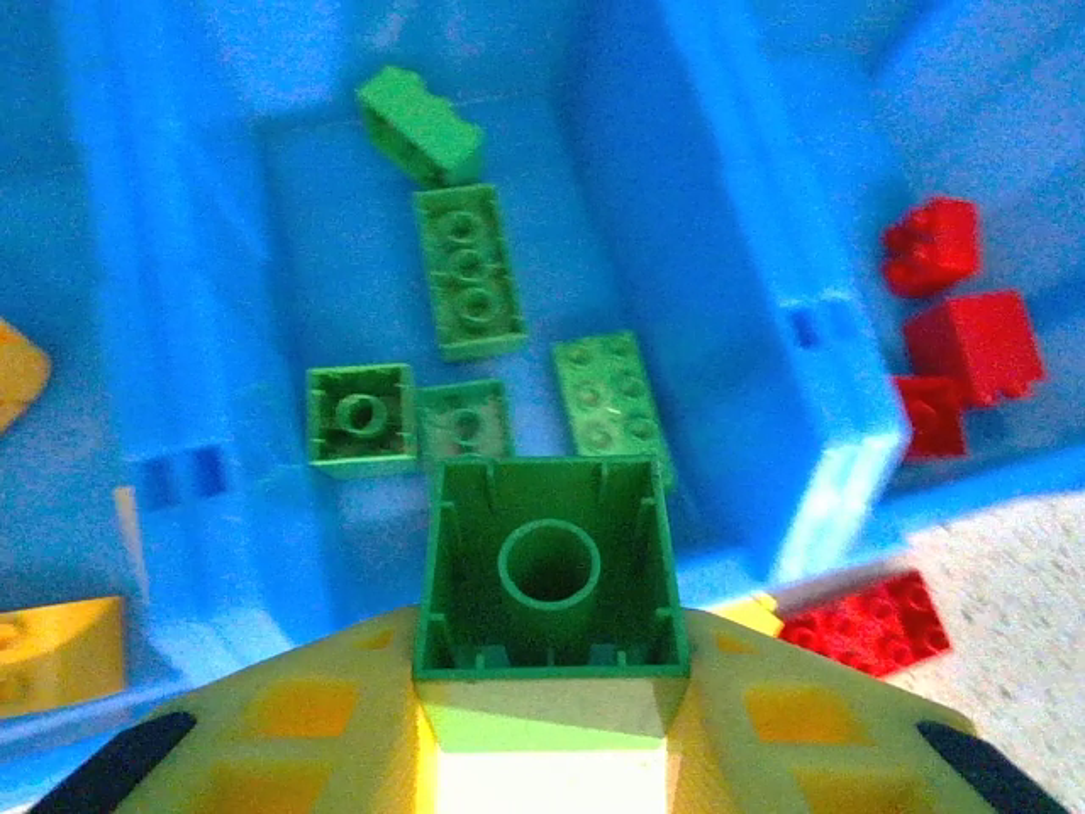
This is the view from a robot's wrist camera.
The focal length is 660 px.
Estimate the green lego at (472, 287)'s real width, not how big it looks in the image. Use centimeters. 3.1 cm
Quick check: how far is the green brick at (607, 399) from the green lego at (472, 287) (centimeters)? Close to 6.6 cm.
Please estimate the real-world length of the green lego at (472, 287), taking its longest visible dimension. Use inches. Roughly 2.6 in at its longest.
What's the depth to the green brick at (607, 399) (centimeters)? Estimated at 24.5 cm.
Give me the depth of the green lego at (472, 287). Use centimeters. 25.0 cm.
